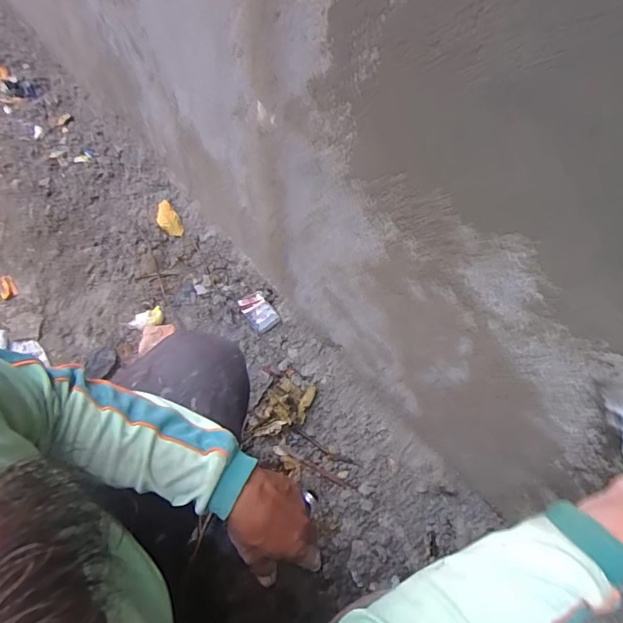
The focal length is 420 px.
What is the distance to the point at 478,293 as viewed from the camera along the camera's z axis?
50.7 centimetres

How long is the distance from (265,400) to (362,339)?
264mm

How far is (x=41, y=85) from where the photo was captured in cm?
153.6

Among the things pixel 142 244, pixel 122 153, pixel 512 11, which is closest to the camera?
pixel 512 11

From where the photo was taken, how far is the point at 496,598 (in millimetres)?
339

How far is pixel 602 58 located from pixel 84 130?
4.866ft

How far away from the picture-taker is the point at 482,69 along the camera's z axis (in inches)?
13.96

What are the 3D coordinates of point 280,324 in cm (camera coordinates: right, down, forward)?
(-7.5, 3.1, 103.0)

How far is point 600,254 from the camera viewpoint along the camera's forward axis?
361 millimetres

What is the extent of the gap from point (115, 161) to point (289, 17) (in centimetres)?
95.6

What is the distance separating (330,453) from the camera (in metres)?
0.875

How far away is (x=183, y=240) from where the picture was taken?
3.716ft

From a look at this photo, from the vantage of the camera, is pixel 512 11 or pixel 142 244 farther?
pixel 142 244

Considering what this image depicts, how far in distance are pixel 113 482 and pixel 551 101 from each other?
0.520 meters

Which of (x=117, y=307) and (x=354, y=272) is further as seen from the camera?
(x=117, y=307)

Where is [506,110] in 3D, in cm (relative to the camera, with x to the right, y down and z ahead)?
(16.4, -16.8, 35.4)

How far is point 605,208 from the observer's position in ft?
1.093

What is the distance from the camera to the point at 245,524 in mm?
430

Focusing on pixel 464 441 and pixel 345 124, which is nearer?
pixel 345 124

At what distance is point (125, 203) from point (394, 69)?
0.980 metres

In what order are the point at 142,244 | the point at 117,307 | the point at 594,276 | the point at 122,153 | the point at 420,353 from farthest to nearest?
the point at 122,153 > the point at 142,244 > the point at 117,307 > the point at 420,353 > the point at 594,276

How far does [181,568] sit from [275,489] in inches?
16.51

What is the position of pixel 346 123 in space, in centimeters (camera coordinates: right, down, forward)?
(4.4, -23.5, 52.7)
